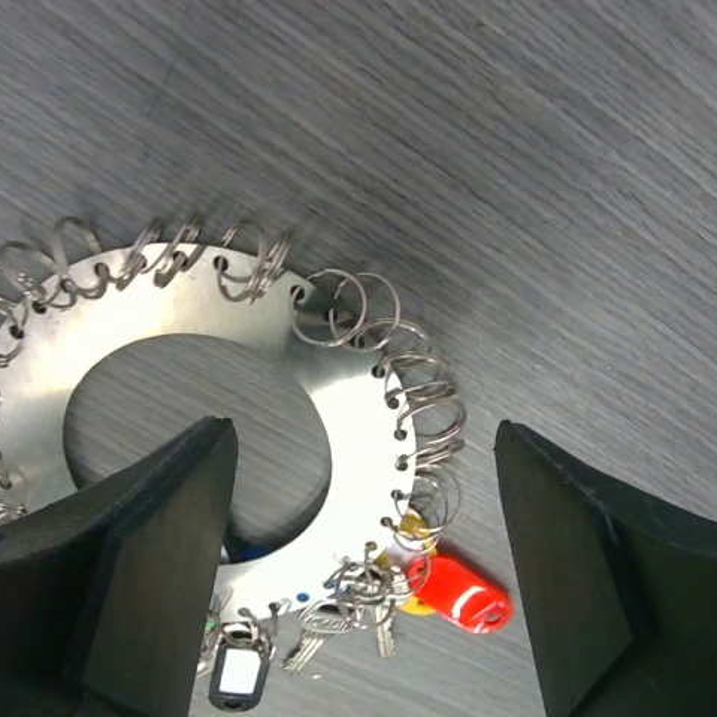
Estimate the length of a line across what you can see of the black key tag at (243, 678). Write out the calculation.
Physical span ≈ 2.2 cm
Endpoints: (212, 672), (265, 683)
Span in the image = √((265 - 212)² + (683 - 672)²) = 54 px
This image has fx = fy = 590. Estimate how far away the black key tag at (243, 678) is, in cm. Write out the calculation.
Distance = focal length · physical span / span in the image = 590 · 2.2 / 54 = 24.0 cm
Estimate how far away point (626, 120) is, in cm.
15.2
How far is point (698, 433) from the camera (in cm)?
19.4
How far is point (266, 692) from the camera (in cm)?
24.6
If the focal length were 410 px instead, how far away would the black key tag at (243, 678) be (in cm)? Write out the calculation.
Distance = focal length · physical span / span in the image = 410 · 2.2 / 54 = 16.7 cm
